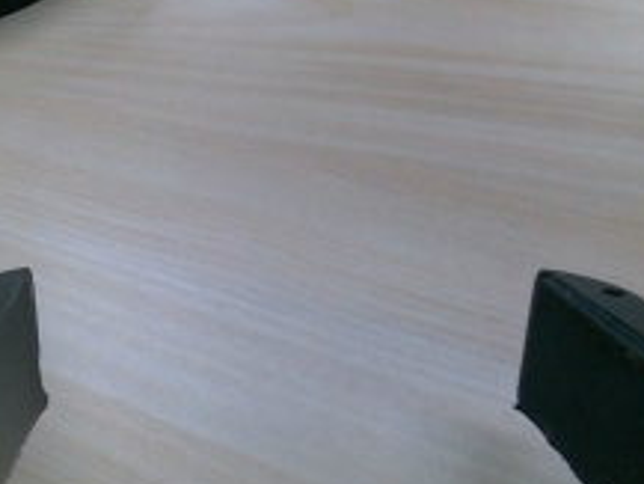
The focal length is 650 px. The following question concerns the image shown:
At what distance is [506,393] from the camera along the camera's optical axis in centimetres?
14.4

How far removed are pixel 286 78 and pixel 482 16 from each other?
5.7 cm

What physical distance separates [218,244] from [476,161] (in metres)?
0.069

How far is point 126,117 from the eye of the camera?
0.191 metres

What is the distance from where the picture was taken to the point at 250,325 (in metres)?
0.156

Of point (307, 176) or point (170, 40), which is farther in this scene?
point (170, 40)

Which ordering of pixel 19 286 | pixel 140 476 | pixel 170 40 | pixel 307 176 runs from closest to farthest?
pixel 19 286 → pixel 140 476 → pixel 307 176 → pixel 170 40

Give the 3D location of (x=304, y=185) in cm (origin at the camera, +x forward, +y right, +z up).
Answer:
(17.3, -0.5, 1.5)

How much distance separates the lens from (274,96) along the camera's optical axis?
18.8 cm

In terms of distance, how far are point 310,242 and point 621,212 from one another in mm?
72

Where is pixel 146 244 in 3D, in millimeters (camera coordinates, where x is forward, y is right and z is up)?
(170, -47, -1)

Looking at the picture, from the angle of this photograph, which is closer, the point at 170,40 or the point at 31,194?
the point at 31,194

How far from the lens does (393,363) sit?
0.149m

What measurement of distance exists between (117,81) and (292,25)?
0.188ft

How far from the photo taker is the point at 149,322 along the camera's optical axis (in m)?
0.159

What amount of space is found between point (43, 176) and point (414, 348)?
0.118m

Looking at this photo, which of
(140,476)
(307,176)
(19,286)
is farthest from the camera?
(307,176)

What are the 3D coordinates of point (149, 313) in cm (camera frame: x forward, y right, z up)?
(16.0, -4.4, -1.8)

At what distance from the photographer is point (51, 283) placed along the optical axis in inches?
6.59

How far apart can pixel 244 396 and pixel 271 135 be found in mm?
74

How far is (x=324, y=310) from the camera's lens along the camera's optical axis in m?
0.157

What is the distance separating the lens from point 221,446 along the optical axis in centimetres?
14.3
